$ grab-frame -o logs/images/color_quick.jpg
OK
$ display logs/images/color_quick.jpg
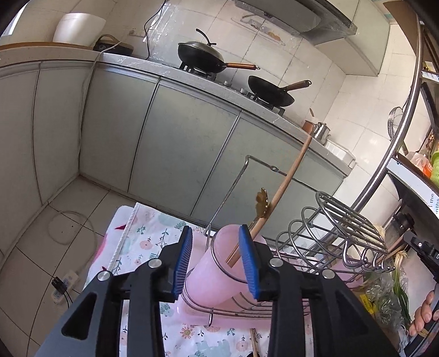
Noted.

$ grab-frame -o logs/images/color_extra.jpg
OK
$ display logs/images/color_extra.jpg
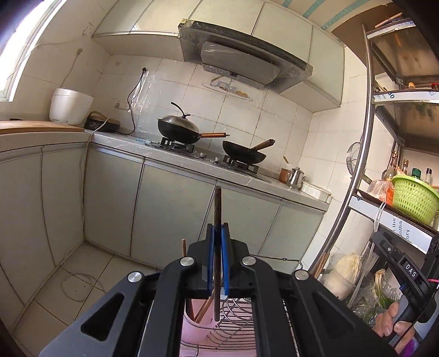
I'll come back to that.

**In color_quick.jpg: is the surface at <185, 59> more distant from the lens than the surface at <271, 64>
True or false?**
false

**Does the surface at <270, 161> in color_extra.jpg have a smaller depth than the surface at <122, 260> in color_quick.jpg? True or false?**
false

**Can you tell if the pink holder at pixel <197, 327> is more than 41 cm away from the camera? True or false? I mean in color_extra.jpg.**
false

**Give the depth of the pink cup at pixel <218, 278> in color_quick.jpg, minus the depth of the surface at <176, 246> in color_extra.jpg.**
-79.7 cm

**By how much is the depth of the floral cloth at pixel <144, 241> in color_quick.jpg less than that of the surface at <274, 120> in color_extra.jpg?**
108.8 cm

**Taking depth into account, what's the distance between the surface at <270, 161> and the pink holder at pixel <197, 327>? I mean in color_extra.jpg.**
141.6 cm

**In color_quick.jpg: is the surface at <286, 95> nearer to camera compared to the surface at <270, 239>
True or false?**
true

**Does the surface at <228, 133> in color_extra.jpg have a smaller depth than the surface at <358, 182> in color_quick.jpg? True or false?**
false

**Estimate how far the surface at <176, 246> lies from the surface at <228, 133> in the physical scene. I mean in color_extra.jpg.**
96.0 cm

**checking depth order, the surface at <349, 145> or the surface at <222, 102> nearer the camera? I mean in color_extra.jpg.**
the surface at <349, 145>

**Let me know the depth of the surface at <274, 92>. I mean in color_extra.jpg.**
129.6 cm

